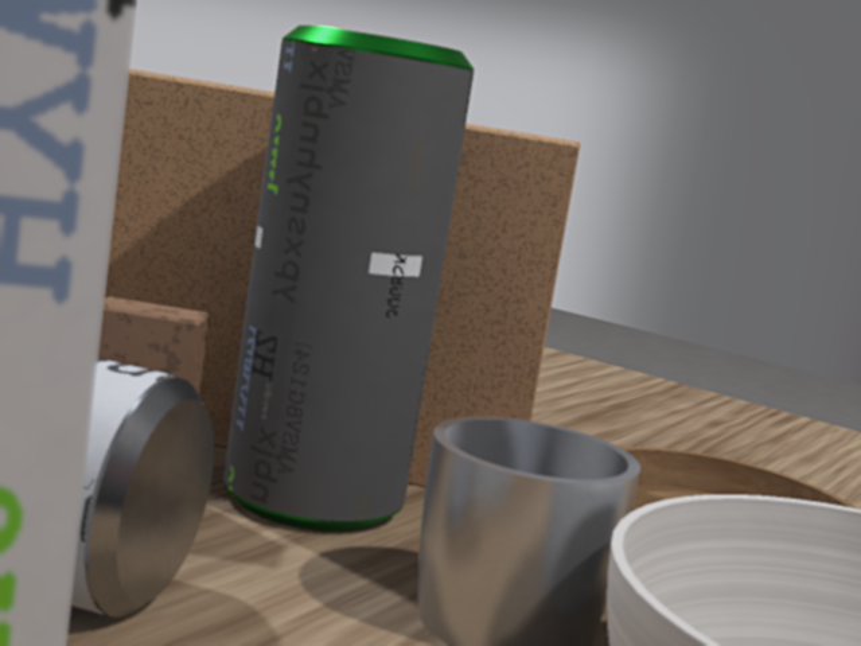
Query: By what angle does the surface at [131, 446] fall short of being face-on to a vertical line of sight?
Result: About 61°.
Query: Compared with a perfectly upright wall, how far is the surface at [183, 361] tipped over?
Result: About 0°.
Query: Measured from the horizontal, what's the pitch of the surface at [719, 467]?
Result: About 81°.
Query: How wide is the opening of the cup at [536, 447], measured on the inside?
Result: About 1.7 inches.
